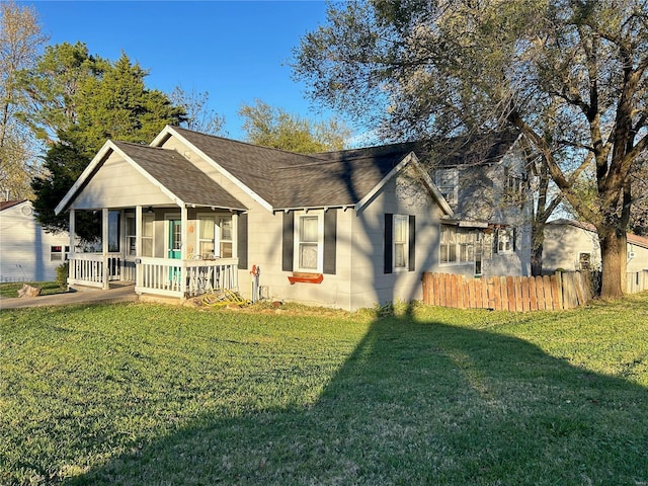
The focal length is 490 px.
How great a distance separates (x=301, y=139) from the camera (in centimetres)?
3731

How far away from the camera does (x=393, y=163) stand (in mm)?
13773

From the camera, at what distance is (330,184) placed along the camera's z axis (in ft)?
45.6

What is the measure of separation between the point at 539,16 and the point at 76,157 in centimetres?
1826

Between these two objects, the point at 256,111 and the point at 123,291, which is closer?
the point at 123,291

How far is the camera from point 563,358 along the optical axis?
24.5 ft

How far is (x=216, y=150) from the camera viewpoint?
1608 centimetres

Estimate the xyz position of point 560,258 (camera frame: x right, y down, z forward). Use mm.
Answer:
(15980, 1061, 32969)

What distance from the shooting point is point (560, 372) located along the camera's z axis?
6.59 metres

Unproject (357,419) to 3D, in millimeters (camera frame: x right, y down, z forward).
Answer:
(324, 1685, 4652)

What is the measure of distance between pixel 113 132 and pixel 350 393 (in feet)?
73.4

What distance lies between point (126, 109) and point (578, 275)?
71.5ft

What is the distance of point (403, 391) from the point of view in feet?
18.5

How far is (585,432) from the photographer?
4219 millimetres

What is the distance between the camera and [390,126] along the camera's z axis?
45.5ft

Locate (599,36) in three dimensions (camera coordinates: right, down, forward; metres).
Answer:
(6.49, -4.84, 11.47)

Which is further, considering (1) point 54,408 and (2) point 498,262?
(2) point 498,262

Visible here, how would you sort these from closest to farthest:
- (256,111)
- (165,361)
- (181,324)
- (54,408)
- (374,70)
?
(54,408), (165,361), (181,324), (374,70), (256,111)

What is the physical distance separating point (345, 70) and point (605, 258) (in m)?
9.96

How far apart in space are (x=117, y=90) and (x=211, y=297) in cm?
1617

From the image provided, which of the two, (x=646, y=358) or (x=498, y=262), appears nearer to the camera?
(x=646, y=358)

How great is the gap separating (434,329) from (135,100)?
20528mm

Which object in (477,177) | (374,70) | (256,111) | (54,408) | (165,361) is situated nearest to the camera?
(54,408)
